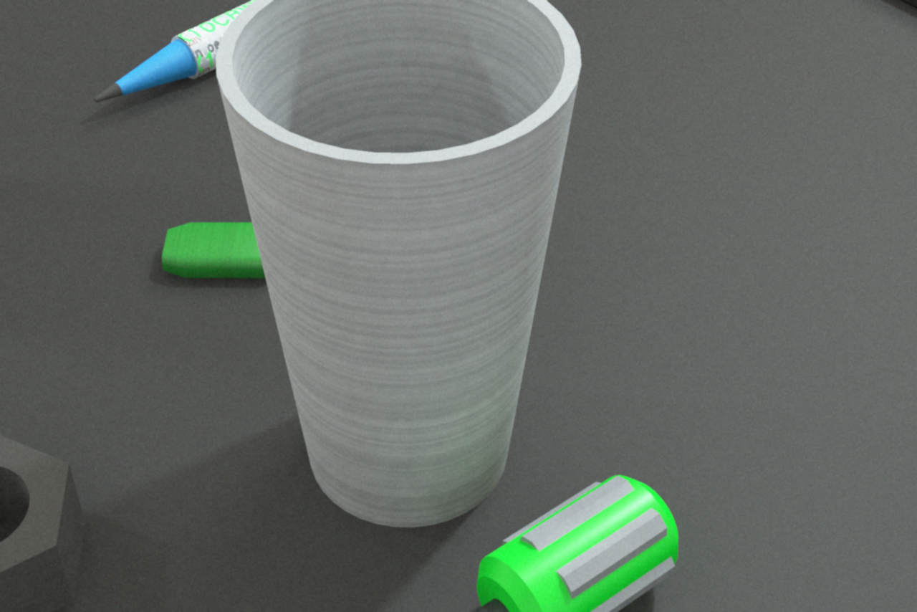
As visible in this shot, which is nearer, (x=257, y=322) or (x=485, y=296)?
(x=485, y=296)

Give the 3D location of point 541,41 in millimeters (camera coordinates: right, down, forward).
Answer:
(16, -52, 277)

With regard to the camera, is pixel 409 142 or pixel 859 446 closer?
pixel 409 142

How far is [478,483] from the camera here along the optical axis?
0.321 meters

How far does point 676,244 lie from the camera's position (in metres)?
0.396

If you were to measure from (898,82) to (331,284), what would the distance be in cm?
26.0

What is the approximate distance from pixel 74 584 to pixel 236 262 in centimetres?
10.3

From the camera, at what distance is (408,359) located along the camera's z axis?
0.278m

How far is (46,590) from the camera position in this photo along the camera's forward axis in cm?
30.0

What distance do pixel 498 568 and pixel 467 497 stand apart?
3.6 cm

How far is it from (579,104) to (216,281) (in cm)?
13.3

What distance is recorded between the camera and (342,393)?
0.953 ft

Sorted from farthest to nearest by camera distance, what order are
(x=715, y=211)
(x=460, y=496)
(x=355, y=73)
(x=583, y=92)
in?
(x=583, y=92) → (x=715, y=211) → (x=460, y=496) → (x=355, y=73)

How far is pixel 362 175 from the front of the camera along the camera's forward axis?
24.1cm

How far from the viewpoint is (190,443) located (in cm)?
34.1

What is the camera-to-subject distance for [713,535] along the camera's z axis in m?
0.322

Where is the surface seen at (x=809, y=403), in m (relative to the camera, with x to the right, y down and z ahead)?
(0.087, 0.024, 0.352)
